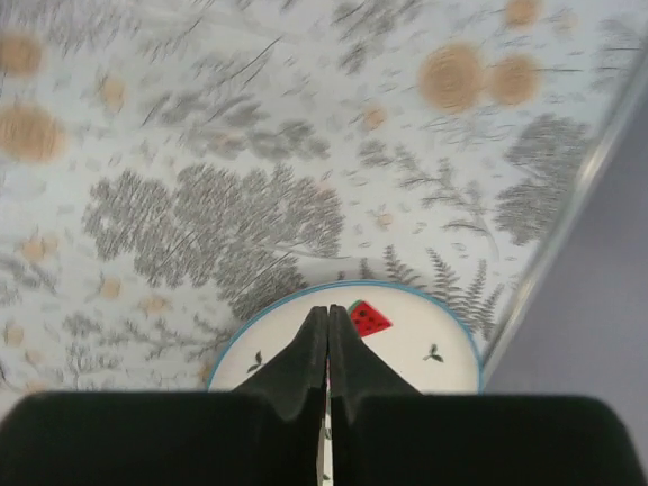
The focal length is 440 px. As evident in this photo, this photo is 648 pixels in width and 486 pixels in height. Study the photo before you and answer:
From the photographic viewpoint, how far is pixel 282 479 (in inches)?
1.95

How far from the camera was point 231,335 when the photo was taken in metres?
0.304

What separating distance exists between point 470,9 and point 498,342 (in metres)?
0.244

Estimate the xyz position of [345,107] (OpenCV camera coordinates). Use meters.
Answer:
(0.013, -0.079, 0.262)

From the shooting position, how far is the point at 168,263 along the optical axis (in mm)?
279

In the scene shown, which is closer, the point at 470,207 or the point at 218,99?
the point at 218,99

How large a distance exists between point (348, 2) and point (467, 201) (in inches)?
5.63

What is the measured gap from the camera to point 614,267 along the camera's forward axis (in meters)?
0.302

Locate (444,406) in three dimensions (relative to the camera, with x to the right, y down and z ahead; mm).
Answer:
(9, 12, 33)

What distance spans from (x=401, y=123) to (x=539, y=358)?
0.218 m

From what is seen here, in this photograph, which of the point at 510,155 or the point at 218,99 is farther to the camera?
the point at 510,155

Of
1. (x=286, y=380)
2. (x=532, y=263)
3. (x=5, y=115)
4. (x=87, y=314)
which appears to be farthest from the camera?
(x=532, y=263)

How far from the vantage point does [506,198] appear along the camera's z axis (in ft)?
0.984

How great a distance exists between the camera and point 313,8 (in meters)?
0.241

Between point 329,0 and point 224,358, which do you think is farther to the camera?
point 224,358

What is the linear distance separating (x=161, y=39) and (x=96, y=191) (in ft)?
0.303

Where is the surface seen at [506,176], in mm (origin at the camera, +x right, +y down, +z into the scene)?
(123, -45, 294)

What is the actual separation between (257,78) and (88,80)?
0.289 feet

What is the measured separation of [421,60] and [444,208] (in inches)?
3.72

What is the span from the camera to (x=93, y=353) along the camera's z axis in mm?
293

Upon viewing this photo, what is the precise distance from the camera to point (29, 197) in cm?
25.2

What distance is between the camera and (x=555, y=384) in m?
0.328

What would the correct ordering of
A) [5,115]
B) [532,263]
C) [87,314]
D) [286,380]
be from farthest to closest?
[532,263] → [87,314] → [5,115] → [286,380]
